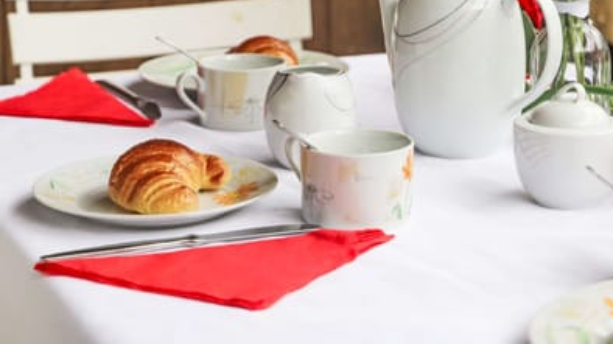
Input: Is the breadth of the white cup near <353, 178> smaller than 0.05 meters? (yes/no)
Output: no
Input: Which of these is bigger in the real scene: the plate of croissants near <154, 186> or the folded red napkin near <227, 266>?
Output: the folded red napkin
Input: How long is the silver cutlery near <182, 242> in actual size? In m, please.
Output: 0.21 meters
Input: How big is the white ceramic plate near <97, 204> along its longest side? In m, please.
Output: 0.20 meters
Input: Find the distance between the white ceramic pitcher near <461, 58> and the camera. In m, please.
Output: 1.79 meters
